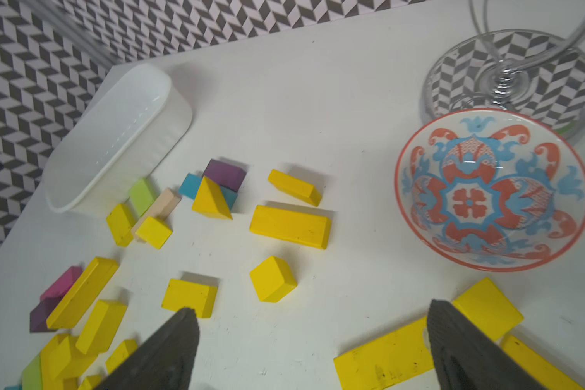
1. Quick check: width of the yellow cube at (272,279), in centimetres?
about 3.9cm
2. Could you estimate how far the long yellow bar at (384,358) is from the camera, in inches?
about 8.1in
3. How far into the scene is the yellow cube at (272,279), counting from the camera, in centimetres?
about 25.0cm
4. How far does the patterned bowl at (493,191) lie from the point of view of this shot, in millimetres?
about 228mm
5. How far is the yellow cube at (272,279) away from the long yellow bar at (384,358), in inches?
about 4.3in
